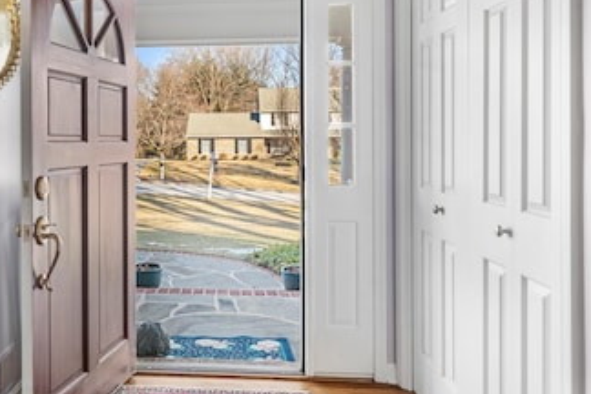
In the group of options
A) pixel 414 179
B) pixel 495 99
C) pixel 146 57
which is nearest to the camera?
pixel 495 99

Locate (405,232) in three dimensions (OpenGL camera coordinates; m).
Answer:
(0.51, -0.16, -2.95)

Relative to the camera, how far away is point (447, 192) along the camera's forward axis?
2479mm

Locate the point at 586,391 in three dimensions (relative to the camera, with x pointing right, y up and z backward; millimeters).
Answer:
(690, -467, -1612)

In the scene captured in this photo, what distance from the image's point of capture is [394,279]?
120 inches

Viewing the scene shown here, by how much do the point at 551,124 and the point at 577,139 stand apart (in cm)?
13

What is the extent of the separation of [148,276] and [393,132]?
2.66 meters

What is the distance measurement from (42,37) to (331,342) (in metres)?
2.07

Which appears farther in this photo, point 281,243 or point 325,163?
point 281,243

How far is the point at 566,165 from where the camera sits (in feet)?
5.21

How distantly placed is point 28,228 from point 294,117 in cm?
445

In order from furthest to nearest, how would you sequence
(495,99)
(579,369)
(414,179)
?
(414,179) → (495,99) → (579,369)

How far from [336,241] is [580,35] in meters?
1.68

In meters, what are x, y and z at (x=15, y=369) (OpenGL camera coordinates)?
(-1.28, -0.79, -2.46)

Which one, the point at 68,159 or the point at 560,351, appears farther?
the point at 68,159

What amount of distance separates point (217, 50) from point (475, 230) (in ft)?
13.8

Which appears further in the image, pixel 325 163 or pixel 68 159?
pixel 325 163

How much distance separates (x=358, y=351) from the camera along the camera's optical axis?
3.09 m

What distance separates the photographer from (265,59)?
5.90 metres

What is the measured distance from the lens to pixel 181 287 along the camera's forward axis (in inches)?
197

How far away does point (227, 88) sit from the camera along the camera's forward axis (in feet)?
19.5

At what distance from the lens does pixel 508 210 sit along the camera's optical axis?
198 centimetres

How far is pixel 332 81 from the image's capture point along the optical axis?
2.97 m
